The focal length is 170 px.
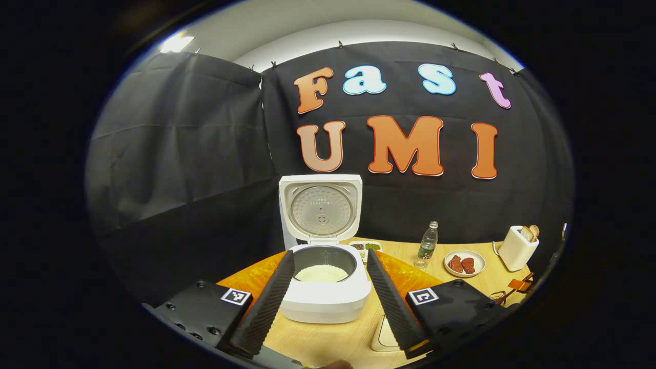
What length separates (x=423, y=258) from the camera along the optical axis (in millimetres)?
485

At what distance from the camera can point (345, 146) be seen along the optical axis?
842 mm

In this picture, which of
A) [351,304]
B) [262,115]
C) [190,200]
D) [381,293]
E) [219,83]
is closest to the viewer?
[381,293]

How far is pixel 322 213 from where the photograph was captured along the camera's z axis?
0.511m

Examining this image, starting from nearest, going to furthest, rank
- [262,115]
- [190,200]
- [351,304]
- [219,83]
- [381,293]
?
[381,293], [351,304], [190,200], [219,83], [262,115]

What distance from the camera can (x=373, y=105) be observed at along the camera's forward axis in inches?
27.62

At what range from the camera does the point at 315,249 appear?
53.2cm

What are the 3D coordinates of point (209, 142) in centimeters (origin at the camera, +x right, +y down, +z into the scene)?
(-60.9, -26.1, 65.1)

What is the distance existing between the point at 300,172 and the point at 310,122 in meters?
0.392

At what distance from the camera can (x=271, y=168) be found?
1.134 metres

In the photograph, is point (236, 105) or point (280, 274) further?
point (236, 105)

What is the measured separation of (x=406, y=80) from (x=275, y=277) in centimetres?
91.8

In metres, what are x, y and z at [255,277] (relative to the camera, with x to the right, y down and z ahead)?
(-0.050, 0.072, 0.090)

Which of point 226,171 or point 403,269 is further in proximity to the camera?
point 226,171

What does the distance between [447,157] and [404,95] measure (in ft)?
1.259

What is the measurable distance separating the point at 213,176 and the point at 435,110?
1.114m

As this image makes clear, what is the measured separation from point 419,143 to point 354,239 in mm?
650

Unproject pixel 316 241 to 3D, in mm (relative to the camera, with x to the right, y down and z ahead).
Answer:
(-40, 218, 552)

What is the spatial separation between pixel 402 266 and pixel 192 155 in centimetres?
85.6

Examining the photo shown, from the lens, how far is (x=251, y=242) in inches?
36.15

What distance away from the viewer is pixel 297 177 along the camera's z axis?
474mm

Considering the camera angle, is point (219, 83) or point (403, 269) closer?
point (403, 269)

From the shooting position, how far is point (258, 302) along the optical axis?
0.204 ft
